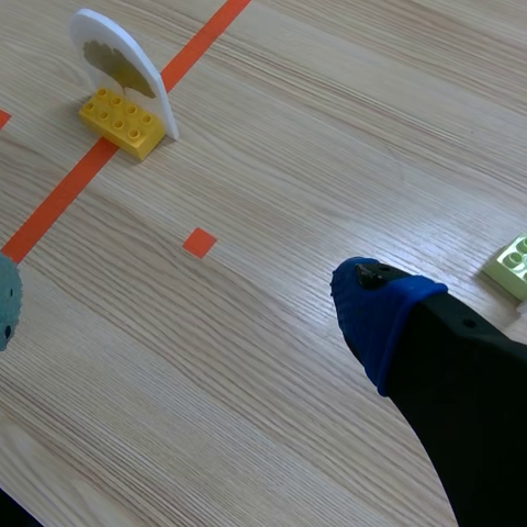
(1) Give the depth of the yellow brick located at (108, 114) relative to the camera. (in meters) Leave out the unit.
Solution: 0.349
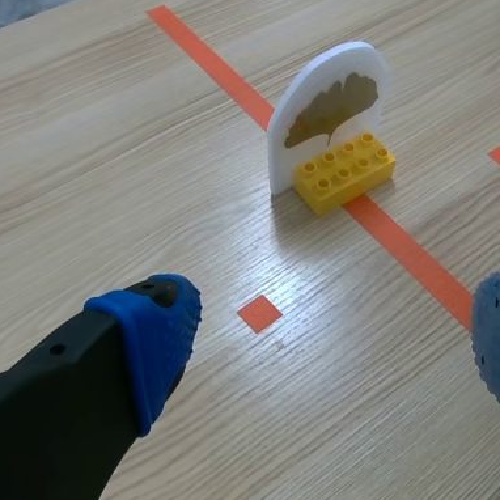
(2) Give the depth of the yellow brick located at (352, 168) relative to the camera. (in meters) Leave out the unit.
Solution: 0.334
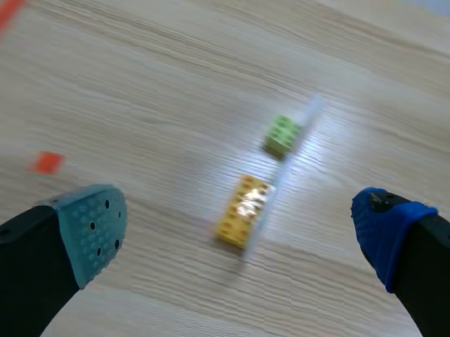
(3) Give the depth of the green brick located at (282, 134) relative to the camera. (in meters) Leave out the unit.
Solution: 0.346
